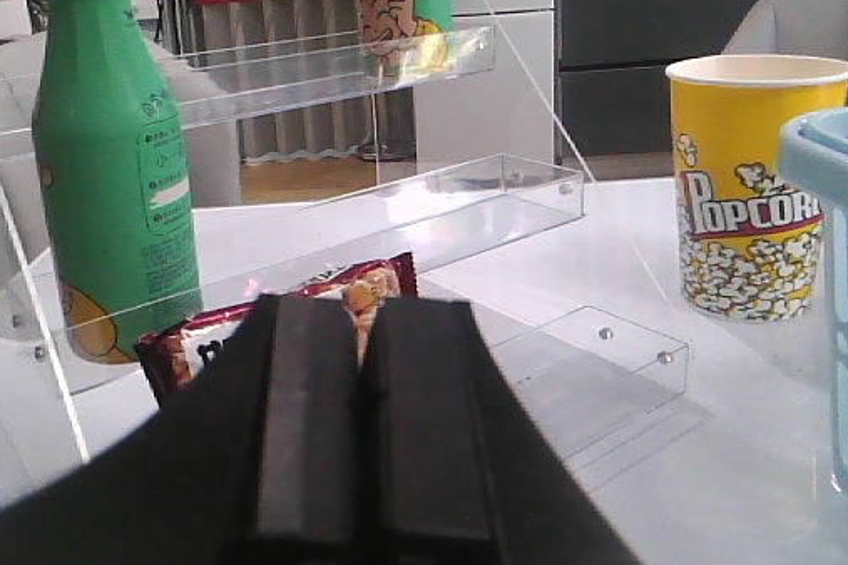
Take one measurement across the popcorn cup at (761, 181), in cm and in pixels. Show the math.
Actual span ≈ 19.7 cm
Opposite edges: (761, 55), (761, 320)
Span in the image = 320 - 55 = 265 px
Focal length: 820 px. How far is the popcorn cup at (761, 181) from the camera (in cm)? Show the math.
Depth = focal length * actual span / span in the image = 820 * 19.7 / 265 = 61.0 cm
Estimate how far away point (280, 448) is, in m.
0.08
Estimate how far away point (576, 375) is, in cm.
54.0
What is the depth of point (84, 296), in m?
0.37
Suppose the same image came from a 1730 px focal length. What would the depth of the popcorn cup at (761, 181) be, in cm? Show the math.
Depth = focal length * actual span / span in the image = 1730 * 19.7 / 265 = 128.6 cm
